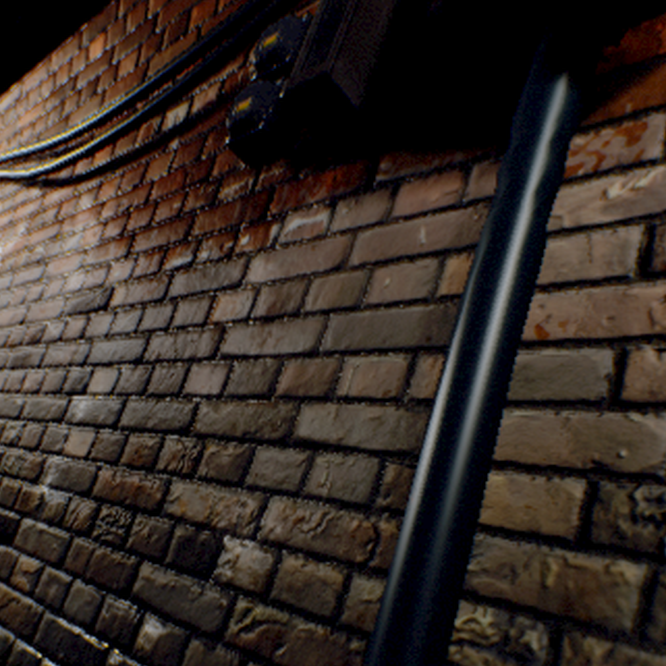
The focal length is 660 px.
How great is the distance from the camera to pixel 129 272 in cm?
199

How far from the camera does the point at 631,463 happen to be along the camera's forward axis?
2.73 ft

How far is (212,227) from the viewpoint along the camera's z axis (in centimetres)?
178

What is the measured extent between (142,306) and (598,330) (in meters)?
1.26

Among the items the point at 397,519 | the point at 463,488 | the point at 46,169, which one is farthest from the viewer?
the point at 46,169

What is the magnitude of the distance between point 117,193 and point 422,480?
1.81 metres

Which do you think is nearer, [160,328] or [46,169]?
[160,328]

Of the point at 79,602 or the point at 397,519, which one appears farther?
the point at 79,602

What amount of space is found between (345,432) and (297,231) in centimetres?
56

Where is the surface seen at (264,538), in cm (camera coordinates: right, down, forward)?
(-12, 37, 113)

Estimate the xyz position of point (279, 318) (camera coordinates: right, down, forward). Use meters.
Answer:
(-0.12, -0.02, 1.42)

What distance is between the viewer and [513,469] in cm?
92

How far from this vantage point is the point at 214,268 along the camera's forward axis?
5.51 ft

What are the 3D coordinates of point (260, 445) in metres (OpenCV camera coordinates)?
(-0.14, 0.22, 1.26)

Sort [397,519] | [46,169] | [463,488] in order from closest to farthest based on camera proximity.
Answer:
[463,488] → [397,519] → [46,169]

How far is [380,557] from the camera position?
0.97 m

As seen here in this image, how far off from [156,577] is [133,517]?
0.63 ft

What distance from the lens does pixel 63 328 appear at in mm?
2133

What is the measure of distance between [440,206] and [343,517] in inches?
23.0

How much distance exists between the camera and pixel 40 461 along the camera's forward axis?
1.81 m

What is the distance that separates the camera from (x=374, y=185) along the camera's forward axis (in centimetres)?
142

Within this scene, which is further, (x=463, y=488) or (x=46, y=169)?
(x=46, y=169)

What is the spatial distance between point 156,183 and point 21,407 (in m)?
0.84
